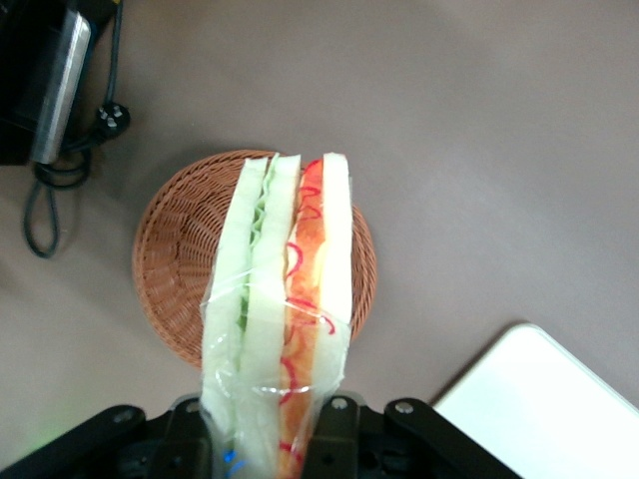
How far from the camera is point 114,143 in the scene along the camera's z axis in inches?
19.43

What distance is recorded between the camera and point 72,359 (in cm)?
55.9

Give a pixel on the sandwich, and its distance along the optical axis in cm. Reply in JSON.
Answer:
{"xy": [282, 300], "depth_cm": 11.9}

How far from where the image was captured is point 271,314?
0.384 ft

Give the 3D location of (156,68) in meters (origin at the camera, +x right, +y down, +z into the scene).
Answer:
(-0.205, -0.218, 0.475)

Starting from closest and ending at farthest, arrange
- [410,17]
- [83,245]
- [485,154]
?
[410,17], [485,154], [83,245]

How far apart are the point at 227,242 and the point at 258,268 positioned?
21 millimetres

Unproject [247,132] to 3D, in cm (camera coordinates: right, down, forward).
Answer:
(-9.5, -14.3, 48.9)

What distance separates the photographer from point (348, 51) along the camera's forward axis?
1.538 feet

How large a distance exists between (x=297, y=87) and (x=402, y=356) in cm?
39.0

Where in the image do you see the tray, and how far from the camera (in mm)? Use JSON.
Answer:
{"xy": [544, 400], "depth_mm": 555}

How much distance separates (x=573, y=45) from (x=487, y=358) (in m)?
0.416

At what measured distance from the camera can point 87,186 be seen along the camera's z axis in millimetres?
505

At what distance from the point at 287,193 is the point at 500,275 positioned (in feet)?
1.486

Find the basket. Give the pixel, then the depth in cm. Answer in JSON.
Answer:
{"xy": [181, 259], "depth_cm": 51.4}

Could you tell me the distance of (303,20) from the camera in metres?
0.463

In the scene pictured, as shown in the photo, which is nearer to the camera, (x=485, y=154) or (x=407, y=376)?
(x=485, y=154)

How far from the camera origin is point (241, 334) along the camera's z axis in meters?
0.117

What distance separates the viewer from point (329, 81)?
18.73 inches

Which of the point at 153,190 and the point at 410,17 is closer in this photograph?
the point at 410,17
